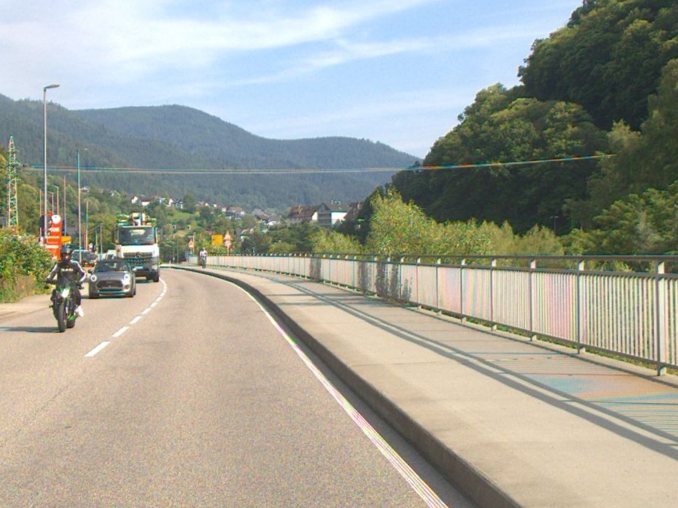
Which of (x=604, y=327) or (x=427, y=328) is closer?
(x=604, y=327)

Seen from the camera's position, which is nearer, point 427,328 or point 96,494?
point 96,494

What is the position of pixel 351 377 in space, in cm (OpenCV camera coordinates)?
(14, 142, 1402)

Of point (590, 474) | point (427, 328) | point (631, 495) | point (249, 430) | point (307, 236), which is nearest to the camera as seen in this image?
point (631, 495)

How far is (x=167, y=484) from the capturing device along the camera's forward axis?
304 inches

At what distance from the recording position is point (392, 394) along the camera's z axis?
36.7 feet

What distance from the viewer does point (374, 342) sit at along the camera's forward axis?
17295 millimetres

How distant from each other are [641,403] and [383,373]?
351 centimetres

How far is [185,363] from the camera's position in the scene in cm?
1646

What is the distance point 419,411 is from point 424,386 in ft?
5.94

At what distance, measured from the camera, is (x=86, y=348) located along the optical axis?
62.2 ft

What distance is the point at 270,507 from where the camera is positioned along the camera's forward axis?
7.06 meters

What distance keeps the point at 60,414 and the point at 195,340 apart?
938cm

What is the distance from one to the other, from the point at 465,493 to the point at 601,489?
44.6 inches

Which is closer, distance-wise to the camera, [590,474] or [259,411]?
[590,474]

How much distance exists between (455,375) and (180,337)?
9.63 m

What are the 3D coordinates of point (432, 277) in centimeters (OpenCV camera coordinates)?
(200, 49, 2510)

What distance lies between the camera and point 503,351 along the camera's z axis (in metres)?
15.0

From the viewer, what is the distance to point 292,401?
1214 centimetres

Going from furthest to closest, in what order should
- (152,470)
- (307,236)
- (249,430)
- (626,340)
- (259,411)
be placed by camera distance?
(307,236), (626,340), (259,411), (249,430), (152,470)

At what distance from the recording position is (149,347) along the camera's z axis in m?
19.1

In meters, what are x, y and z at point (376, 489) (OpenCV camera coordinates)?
(0.24, 1.49, 7.72)

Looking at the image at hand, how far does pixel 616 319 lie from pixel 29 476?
315 inches
